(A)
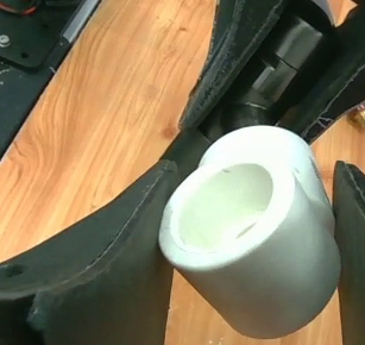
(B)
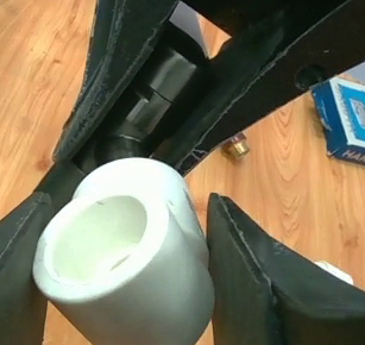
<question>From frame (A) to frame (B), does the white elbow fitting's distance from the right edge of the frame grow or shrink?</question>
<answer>grow</answer>
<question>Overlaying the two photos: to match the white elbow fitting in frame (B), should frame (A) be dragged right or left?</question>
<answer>left</answer>
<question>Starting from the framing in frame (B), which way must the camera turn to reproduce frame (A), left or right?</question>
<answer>left</answer>
